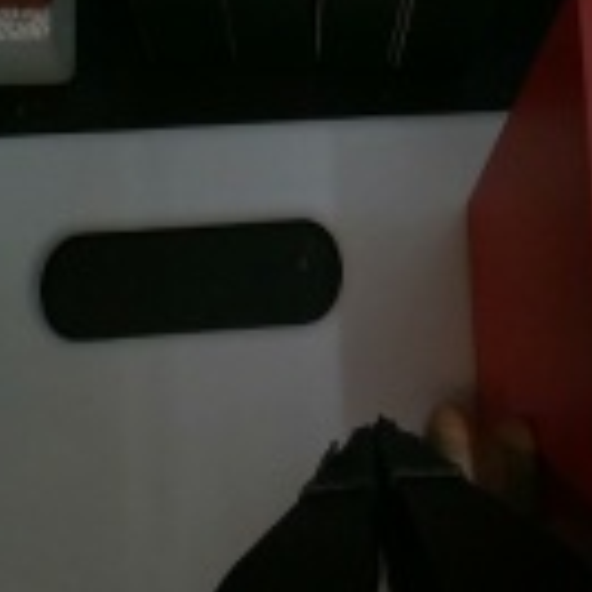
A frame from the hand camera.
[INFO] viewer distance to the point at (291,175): 188 millimeters
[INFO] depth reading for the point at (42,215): 184 millimeters
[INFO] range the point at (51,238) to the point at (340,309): 75 millimeters
